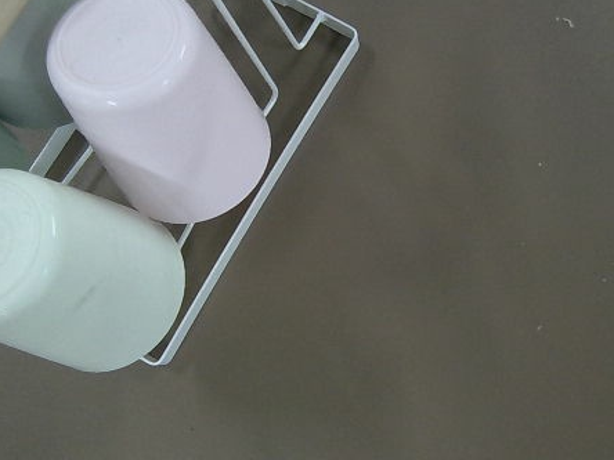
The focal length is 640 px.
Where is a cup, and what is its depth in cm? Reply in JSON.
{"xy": [44, 267], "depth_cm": 21.8}
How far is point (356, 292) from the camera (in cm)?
37.1
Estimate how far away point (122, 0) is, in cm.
23.6
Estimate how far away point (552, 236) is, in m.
0.370
